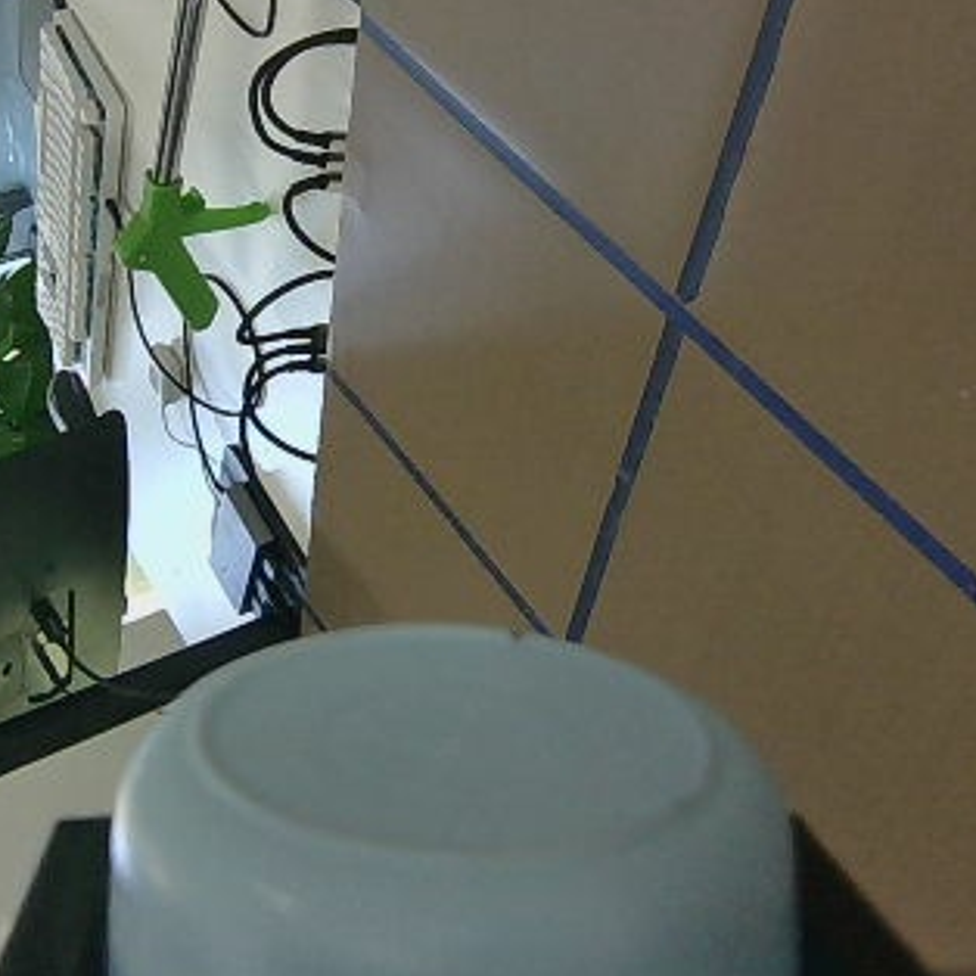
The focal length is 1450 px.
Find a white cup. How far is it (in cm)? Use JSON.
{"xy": [446, 865], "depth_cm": 10.2}
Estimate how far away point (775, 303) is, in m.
0.521
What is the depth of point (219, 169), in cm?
111.3
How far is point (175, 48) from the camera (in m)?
0.904
